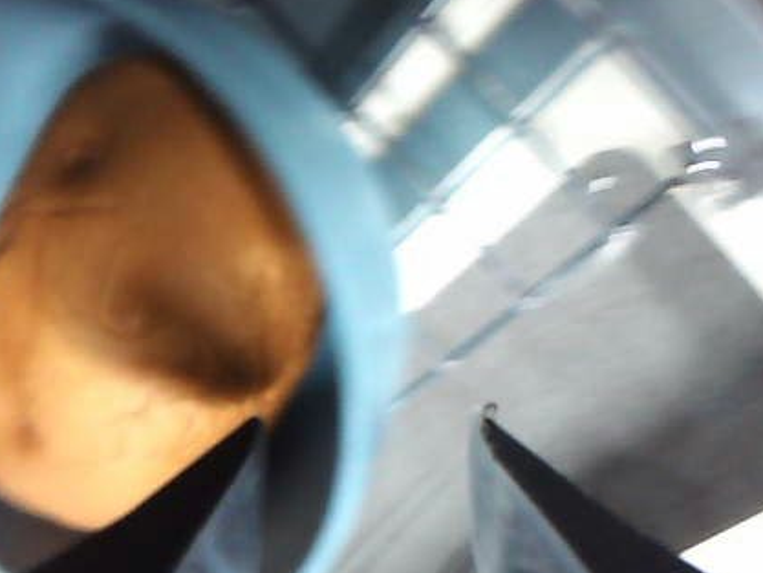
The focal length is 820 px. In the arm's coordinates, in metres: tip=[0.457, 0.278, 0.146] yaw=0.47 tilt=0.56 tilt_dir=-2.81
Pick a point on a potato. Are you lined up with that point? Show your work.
Potato: pixel (136, 308)
Where the gripper would land: (376, 436)
Offset right in the image ≈ -0.037 m
Offset up in the image ≈ 0.019 m
Image right, in the arm's axes = (cos(yaw), sin(yaw)) = (cos(0.47), sin(0.47)) = (0.892, 0.453)
Image up, in the arm's axes = (-sin(yaw), cos(yaw)) = (-0.453, 0.892)
Move = offset right · image right + offset up · image up = -0.037 · (0.892, 0.453) + 0.019 · (-0.453, 0.892) = (-0.042, 0.000) m
New position = tip + move = (0.457, 0.278) + (-0.042, 0.000) = (0.415, 0.278) m
Distance to move = √((-0.042)² + 0.000²) = 0.042 m
Lined up (within 0.02 m)? 0.042 ≥ 0.02, so no
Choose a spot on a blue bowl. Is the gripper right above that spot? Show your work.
Blue bowl: pixel (326, 189)
Where the gripper would land: (376, 436)
Offset right in the image ≈ -0.008 m
Offset up in the image ≈ 0.040 m
Image right, in the arm's axes = (cos(yaw), sin(yaw)) = (cos(0.47), sin(0.47)) = (0.892, 0.453)
Image up, in the arm's axes = (-sin(yaw), cos(yaw)) = (-0.453, 0.892)
Move = offset right · image right + offset up · image up = -0.008 · (0.892, 0.453) + 0.040 · (-0.453, 0.892) = (-0.025, 0.032) m
New position = tip + move = (0.457, 0.278) + (-0.025, 0.032) = (0.432, 0.310) m
Distance to move = √((-0.025)² + 0.032²) = 0.041 m
Lined up (within 0.02 m)? 0.041 ≥ 0.02, so no
